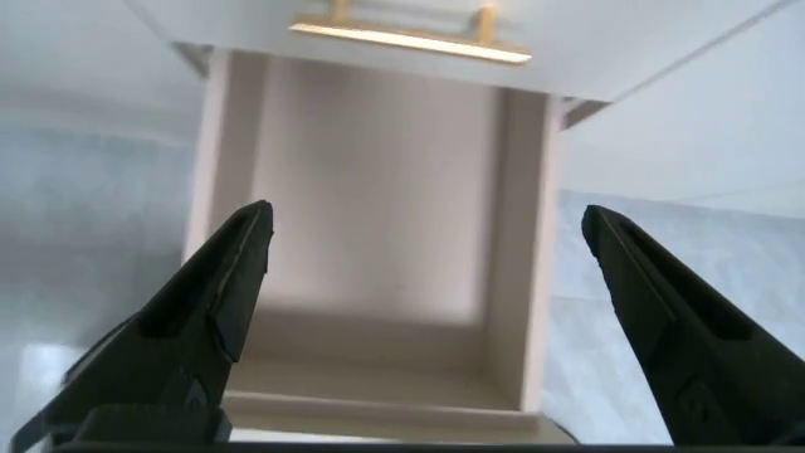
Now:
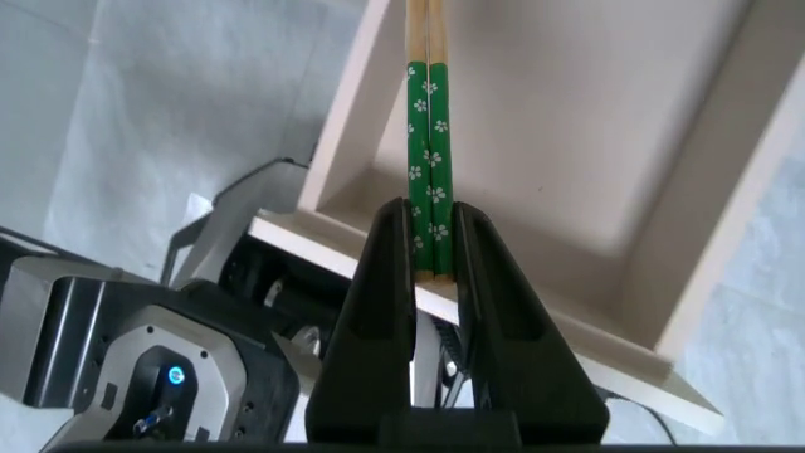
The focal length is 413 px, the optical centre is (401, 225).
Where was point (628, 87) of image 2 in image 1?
[442, 184]
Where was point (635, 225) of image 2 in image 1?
[483, 293]
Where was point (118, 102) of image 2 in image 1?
out of view
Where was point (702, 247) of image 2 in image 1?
[527, 315]
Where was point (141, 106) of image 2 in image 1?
out of view
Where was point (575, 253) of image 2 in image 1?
[444, 330]
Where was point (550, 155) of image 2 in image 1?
[398, 253]
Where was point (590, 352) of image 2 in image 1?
[472, 437]
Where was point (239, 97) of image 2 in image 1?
[73, 247]
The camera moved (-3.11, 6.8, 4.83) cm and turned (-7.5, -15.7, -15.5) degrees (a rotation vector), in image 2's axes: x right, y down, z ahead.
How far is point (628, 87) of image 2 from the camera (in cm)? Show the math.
Match in image 1: (442, 184)
Lens distortion: small
Without the rotation = (442, 184) rotated by (7.5, 15.7, 15.5) degrees = (582, 154)
Disparity in y = 154 - 87 = 67 px
Pixels from centre = 154 - 225 = -71 px
Depth = (focal length · move down - pixels from centre · move ahead) / disparity = (413 · 6.8 - (-71) · 4.83) / 67 = (2808.4 - (-342.93)) / 67 = 3151.33 / 67 = 47.0 cm
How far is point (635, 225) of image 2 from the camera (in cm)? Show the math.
Match in image 1: (483, 293)
Lens distortion: small
Without the rotation = (483, 293) rotated by (7.5, 15.7, 15.5) degrees = (590, 279)
Disparity in y = 279 - 225 = 54 px
Pixels from centre = 279 - 225 = 54 px
Depth = (focal length · move down - pixels from centre · move ahead) / disparity = (413 · 6.8 - 54 · 4.83) / 54 = (2808.4 - 260.82) / 54 = 2547.58 / 54 = 47.2 cm
